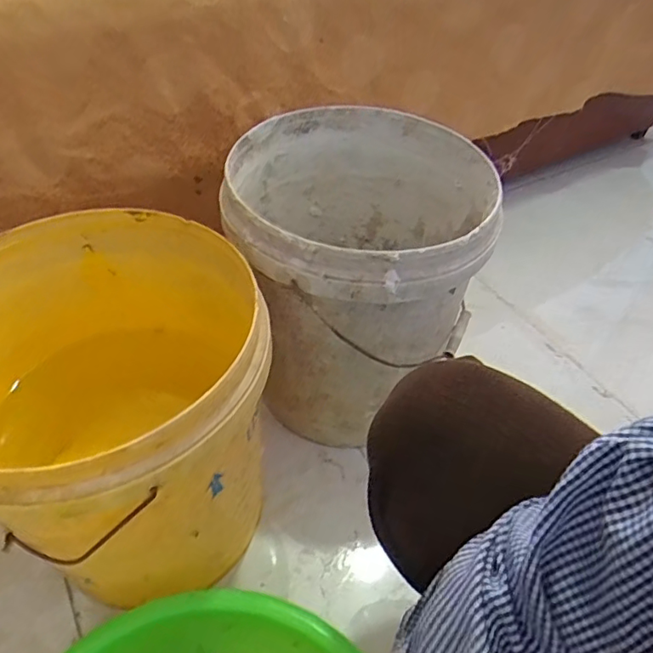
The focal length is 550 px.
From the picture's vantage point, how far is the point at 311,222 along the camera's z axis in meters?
0.827

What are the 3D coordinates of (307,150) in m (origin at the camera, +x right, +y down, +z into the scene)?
(-0.026, -0.241, 0.751)

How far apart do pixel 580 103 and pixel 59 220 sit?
0.960 metres

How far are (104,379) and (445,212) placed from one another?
0.476 m

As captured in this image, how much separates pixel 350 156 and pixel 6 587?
683 millimetres

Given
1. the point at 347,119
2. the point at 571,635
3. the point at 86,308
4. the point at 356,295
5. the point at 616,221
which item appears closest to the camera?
the point at 571,635

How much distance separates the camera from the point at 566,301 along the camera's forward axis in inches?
37.77

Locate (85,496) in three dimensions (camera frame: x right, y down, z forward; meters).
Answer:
(-0.168, 0.118, 0.384)

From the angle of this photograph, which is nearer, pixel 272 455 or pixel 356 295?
pixel 356 295

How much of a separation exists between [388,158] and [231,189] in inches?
10.51

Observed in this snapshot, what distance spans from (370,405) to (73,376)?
353mm

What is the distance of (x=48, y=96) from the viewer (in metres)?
0.644

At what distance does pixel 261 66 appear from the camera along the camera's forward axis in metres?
0.751

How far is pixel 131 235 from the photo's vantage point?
0.585m

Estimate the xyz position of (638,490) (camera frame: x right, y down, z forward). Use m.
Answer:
(0.134, 0.070, 0.236)

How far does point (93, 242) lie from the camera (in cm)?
59.2

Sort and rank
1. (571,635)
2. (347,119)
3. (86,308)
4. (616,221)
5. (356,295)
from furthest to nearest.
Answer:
(616,221) > (347,119) > (86,308) > (356,295) > (571,635)

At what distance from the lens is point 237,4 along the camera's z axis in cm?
71.5

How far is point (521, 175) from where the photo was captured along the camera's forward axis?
3.840ft

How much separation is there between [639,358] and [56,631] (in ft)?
3.030

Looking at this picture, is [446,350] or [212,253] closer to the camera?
[212,253]

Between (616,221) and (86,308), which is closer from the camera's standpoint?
(86,308)

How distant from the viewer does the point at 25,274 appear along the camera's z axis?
568 millimetres
